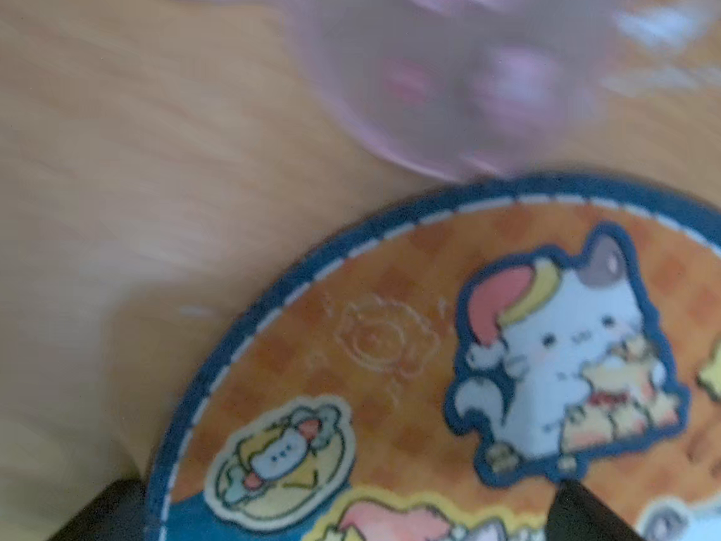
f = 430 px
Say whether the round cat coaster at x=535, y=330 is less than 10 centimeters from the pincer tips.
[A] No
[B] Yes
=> [B] Yes
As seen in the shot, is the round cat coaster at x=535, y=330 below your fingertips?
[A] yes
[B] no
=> [B] no
